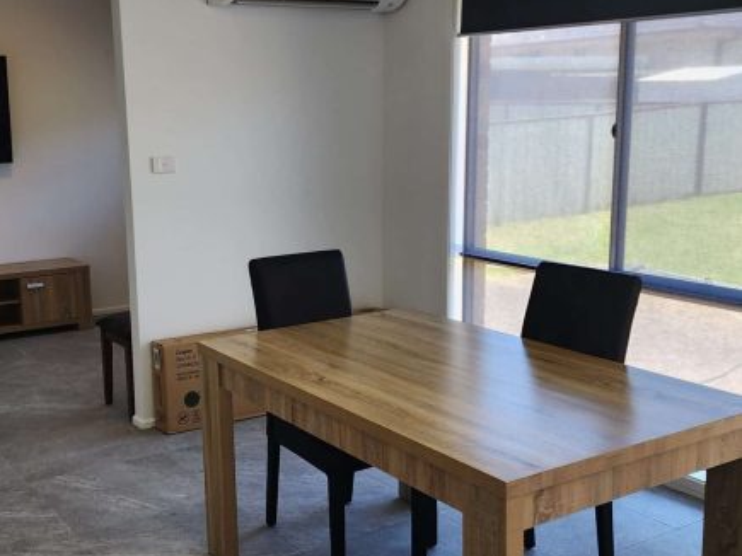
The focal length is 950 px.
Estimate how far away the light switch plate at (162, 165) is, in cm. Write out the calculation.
Edges: (149, 164), (175, 164)
Actual size: about 11.9 cm
Apparent size = 175 - 149 = 26 px
Depth = focal length * actual size / apparent size = 950 * 11.9 / 26 = 434.8 cm
